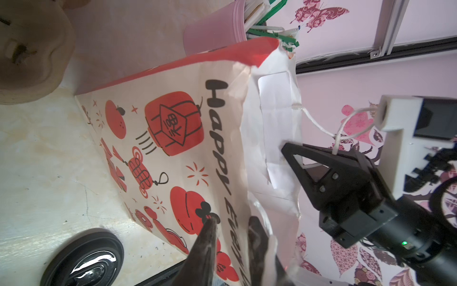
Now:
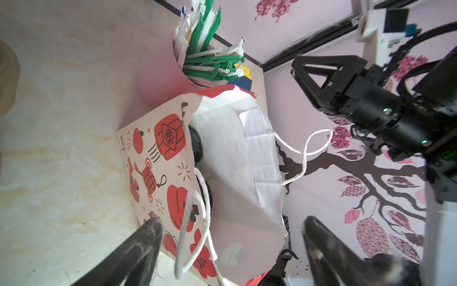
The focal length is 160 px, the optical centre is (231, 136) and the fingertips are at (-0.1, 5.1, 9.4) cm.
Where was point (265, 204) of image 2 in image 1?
[277, 185]
